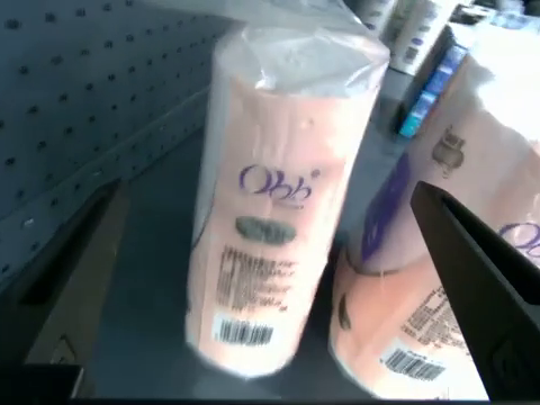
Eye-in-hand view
Point to a barcode, then give the depth in millimetres. Not visible? Then just say "NOT_FOUND". column 246, row 331, 198 mm
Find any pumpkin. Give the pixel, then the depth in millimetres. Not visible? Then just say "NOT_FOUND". NOT_FOUND
